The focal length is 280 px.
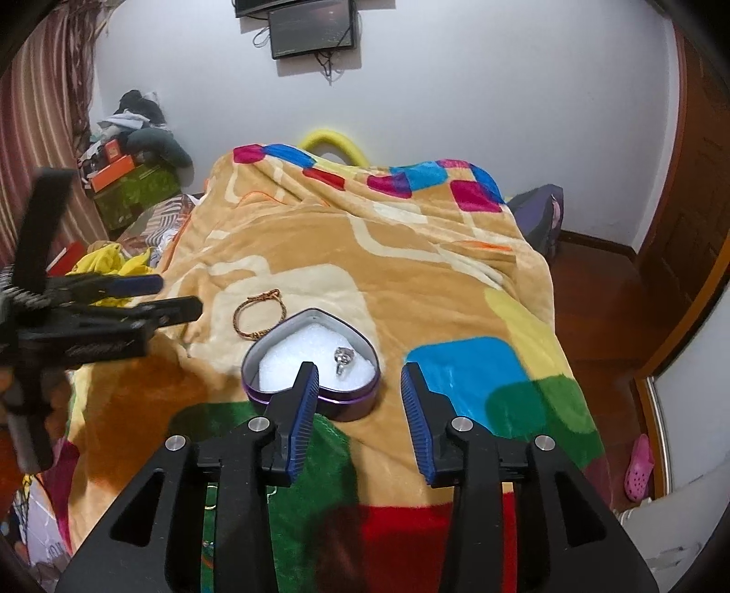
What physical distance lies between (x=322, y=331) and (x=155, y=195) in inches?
67.42

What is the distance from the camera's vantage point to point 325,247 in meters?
0.336

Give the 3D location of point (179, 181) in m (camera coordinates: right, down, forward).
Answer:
(-1.179, -0.807, 1.503)

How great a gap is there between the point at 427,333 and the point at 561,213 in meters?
1.246

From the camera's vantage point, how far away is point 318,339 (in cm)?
23.5

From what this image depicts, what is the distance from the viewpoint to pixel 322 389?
0.584ft

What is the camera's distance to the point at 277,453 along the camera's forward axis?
0.068 metres

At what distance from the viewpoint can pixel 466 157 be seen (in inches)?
46.59

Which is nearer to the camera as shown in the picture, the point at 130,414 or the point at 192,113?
the point at 130,414

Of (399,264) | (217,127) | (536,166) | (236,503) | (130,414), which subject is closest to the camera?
(236,503)

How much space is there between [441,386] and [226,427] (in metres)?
0.172

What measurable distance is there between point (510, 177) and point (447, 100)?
0.508 m

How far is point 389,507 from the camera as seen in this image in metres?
0.137

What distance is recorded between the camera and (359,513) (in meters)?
0.137

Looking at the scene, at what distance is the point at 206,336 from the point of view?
262 mm

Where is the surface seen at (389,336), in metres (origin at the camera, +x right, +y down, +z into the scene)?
(0.030, 0.031, 0.252)

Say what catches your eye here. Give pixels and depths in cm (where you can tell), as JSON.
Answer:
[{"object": "heart-shaped tin", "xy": [350, 405], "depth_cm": 18.1}, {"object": "silver ring", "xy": [343, 360]}, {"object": "braided bracelet", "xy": [257, 314]}, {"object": "patterned blanket", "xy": [410, 273], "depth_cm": 31.3}]

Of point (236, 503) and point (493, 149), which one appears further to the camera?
point (493, 149)
